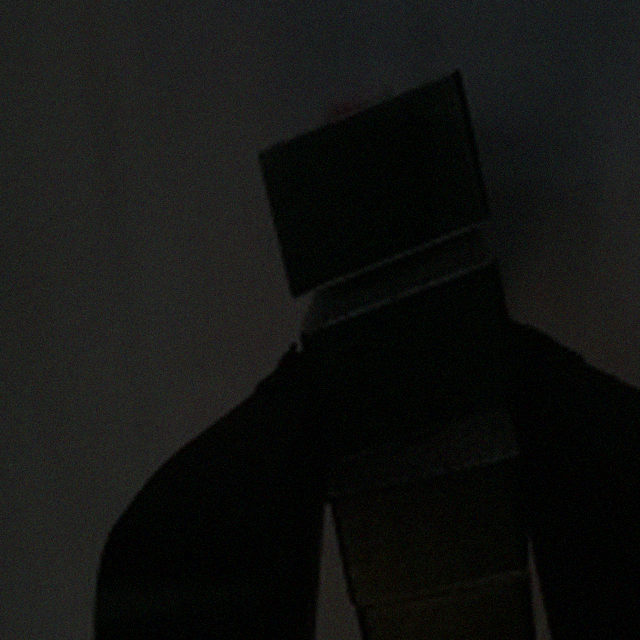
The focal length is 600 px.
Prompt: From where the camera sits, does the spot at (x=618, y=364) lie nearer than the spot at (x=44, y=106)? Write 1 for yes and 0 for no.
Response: 1

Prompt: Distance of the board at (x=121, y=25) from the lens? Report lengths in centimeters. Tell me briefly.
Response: The board at (x=121, y=25) sits about 17.4 cm away.

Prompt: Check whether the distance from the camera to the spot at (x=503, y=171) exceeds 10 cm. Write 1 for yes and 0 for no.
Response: 1

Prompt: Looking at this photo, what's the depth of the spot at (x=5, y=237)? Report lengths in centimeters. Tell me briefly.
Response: Its depth is about 20.6 cm.

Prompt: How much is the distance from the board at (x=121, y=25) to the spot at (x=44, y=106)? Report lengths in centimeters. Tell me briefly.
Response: 3.4 cm or so.

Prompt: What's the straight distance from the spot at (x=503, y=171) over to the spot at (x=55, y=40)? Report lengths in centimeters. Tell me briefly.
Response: They're about 13.2 cm apart.

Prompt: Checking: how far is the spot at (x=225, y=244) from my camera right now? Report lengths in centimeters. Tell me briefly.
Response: About 18.4 cm from the camera.

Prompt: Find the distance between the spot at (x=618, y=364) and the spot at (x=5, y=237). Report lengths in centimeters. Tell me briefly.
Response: That's roughly 19.3 cm.

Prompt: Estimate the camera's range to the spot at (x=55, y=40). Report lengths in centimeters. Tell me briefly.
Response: It's about 18.1 cm away.

